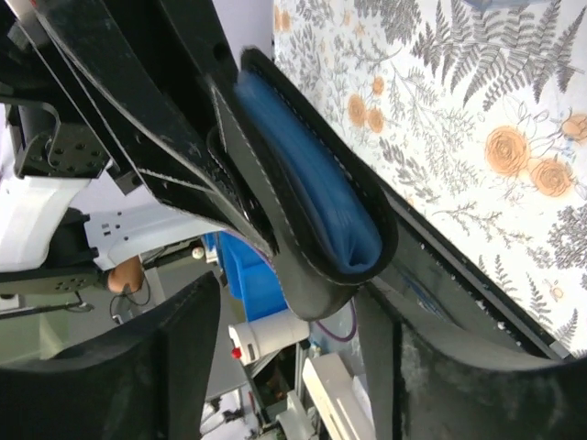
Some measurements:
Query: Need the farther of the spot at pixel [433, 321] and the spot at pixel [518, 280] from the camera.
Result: The spot at pixel [518, 280] is more distant.
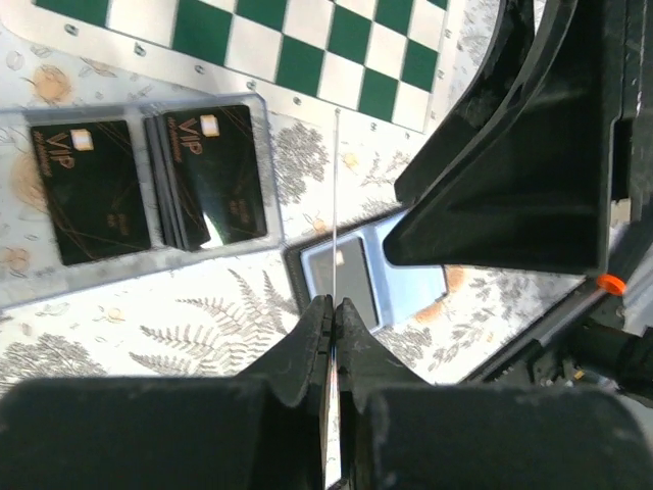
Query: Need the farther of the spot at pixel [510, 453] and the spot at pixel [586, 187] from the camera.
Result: The spot at pixel [586, 187] is more distant.
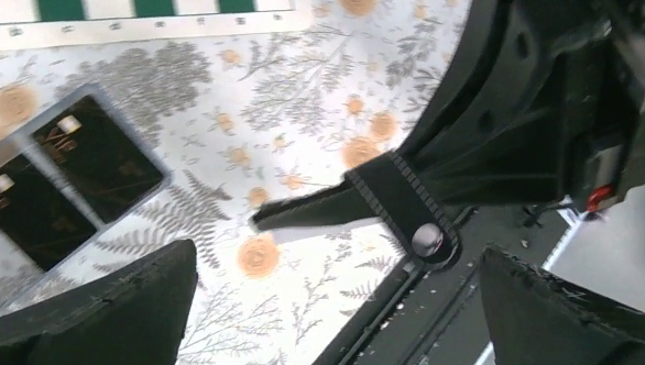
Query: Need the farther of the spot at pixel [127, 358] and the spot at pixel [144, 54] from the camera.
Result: The spot at pixel [144, 54] is more distant.
